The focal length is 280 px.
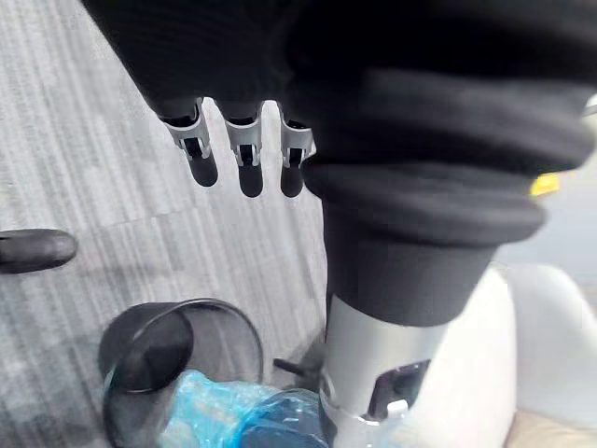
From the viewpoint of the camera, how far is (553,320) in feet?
2.72

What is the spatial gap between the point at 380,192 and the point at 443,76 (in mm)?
23

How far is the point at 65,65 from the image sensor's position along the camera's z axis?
0.49 m

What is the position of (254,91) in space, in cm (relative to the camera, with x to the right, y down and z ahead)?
(-1.4, -3.8, 7.8)

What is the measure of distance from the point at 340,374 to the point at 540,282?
3.369 feet

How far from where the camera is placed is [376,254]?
0.221 feet

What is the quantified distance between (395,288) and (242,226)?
0.65 m

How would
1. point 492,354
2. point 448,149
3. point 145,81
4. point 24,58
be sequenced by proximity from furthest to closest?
point 492,354 > point 24,58 > point 145,81 > point 448,149

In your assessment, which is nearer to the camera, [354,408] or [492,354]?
[354,408]

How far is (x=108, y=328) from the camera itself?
0.50 metres

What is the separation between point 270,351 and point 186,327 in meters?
0.27

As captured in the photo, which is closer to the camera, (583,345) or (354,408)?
(354,408)

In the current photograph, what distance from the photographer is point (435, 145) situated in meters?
0.05

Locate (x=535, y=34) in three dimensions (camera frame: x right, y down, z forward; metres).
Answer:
(0.035, -0.030, 0.042)

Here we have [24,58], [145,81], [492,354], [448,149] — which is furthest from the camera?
[492,354]

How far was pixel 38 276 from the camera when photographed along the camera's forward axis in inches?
17.75

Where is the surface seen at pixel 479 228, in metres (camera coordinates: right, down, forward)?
(0.037, -0.001, 0.061)

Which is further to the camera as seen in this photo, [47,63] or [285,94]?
[47,63]

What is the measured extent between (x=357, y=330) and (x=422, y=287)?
0.069ft

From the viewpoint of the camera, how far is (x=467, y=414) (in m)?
0.54

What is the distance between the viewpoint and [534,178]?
0.06 metres

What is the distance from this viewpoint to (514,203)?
2.41 inches

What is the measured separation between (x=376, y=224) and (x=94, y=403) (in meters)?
0.64
